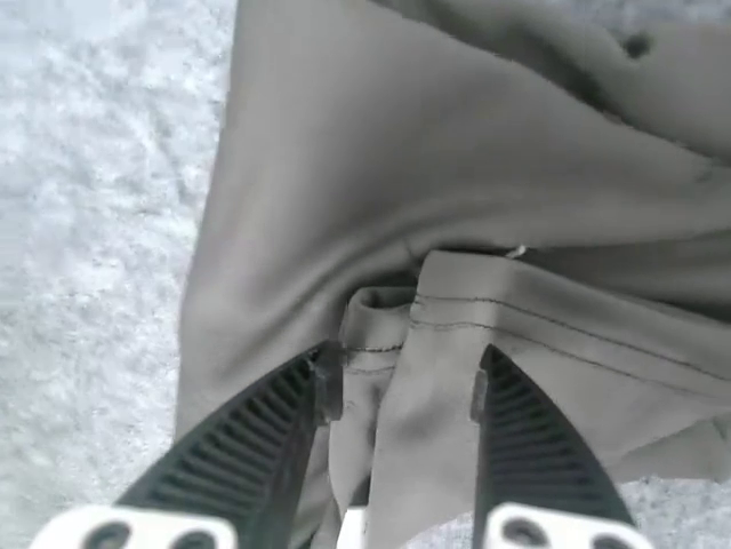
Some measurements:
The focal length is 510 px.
greater camera distance (the surface at 464,231, the surface at 521,516): the surface at 464,231
depth excess of the dark olive shirt at 458,148 over the surface at 488,404: 0.024 m
depth to the surface at 708,244: 0.134 m
sensor-to-surface at 493,297 distance: 0.140 m
